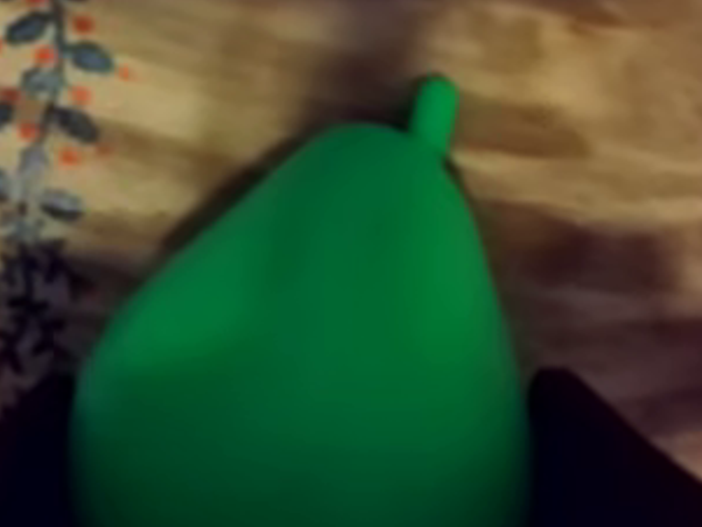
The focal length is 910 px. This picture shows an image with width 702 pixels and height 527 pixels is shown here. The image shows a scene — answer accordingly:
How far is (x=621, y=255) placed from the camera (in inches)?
6.12

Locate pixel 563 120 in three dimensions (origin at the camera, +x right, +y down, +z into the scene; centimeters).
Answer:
(3.6, -2.4, 15.0)

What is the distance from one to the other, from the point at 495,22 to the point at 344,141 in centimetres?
3.7

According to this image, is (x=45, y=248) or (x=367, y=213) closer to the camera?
(x=367, y=213)

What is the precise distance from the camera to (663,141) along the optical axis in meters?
0.15

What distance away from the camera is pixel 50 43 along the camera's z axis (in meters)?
0.14

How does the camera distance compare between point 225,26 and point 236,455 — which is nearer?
point 236,455

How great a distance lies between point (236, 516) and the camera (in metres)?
0.10

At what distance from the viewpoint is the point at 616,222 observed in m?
0.15

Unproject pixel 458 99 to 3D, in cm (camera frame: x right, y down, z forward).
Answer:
(1.8, -2.7, 14.8)

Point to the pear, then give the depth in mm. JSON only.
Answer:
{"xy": [302, 390], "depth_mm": 105}

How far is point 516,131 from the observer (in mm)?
150

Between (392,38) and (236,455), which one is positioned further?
(392,38)

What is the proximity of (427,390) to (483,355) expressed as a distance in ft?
0.04

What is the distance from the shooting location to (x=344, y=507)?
103 millimetres

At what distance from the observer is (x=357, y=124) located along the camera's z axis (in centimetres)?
14.6

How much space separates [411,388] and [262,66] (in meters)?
0.06

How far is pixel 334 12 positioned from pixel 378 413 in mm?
69
